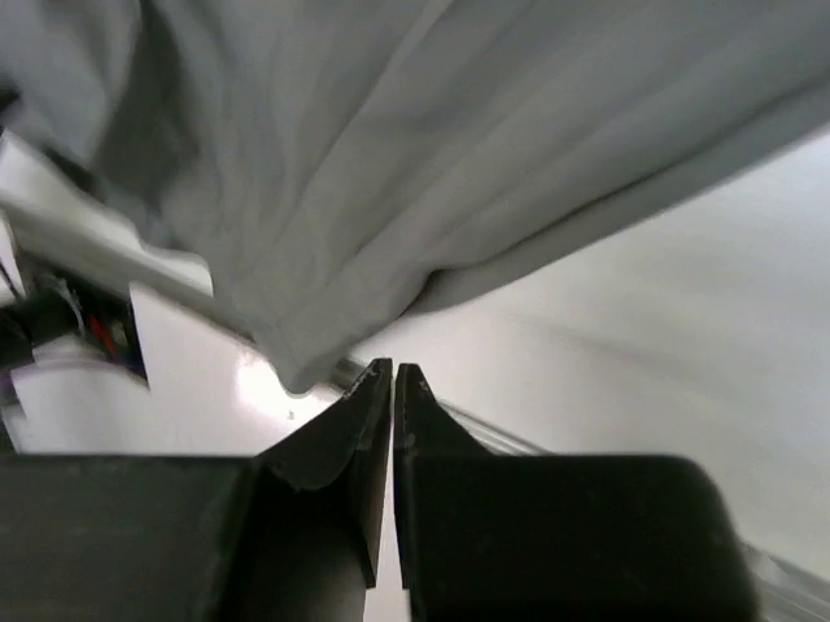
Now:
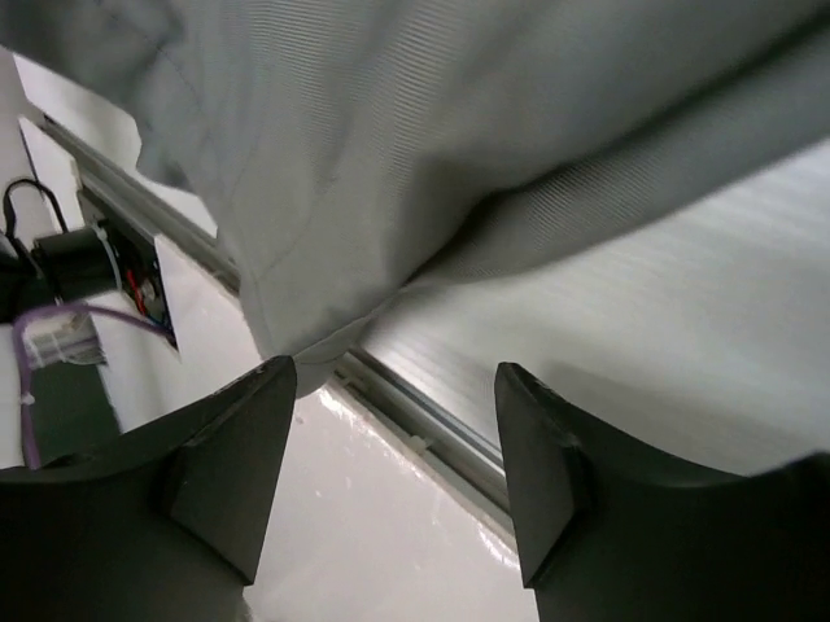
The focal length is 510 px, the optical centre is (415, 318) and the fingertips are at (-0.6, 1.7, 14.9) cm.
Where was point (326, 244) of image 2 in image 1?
[344, 299]
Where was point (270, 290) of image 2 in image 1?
[294, 328]
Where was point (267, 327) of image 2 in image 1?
[292, 351]
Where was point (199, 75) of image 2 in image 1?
[217, 182]
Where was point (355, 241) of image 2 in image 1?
[370, 298]
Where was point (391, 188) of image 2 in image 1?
[399, 275]
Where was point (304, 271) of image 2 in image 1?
[324, 314]
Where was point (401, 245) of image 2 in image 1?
[400, 300]
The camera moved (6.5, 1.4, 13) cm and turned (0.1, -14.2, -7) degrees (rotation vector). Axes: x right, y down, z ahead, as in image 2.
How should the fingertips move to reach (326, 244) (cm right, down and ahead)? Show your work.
Same point in image 1: (344, 299)
Lens distortion: small
Corrected for the turn = (344, 299) rotated by (-0.1, 14.2, 7) degrees = (474, 299)
Shift in x = 474 - 326 = 148 px
Pixels from centre = 474 - 415 = 59 px
Depth = (focal length * move right - pixels from centre * move ahead) / shift = (510 * 6.5 - 59 * 13) / 148 = (3315 - 767) / 148 = 2548 / 148 = 17.2 cm
Right of the camera = (x - centre x) * depth / focal length = (326 - 415) * 17.2 / 510 = -3.0 cm
Down from the camera = (y - centre y) * depth / focal length = (244 - 318) * 17.2 / 510 = -2.5 cm
Offset = (right, down, depth) - fingertips = (-3.0, -2.5, 17.2) - (-0.6, 1.7, 14.9) = (-2.4, -4.2, 2.3) cm
Would the fingertips close on that exact spot? no
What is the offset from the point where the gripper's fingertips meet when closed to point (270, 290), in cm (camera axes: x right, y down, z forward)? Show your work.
Same point in image 1: (294, 328)
Lens distortion: small
Corrected for the turn = (294, 328) rotated by (-0.1, 14.2, 7) degrees = (422, 322)
Shift in x = 422 - 270 = 152 px
Pixels from centre = 422 - 415 = 7 px
Depth = (focal length * move right - pixels from centre * move ahead) / shift = (510 * 6.5 - 7 * 13) / 152 = (3315 - 91) / 152 = 3224 / 152 = 21.2 cm
Right of the camera = (x - centre x) * depth / focal length = (270 - 415) * 21.2 / 510 = -6.0 cm
Down from the camera = (y - centre y) * depth / focal length = (290 - 318) * 21.2 / 510 = -1.2 cm
Offset = (right, down, depth) - fingertips = (-6.0, -1.2, 21.2) - (-0.6, 1.7, 14.9) = (-5.4, -2.9, 6.3) cm
Would the fingertips close on that exact spot? no
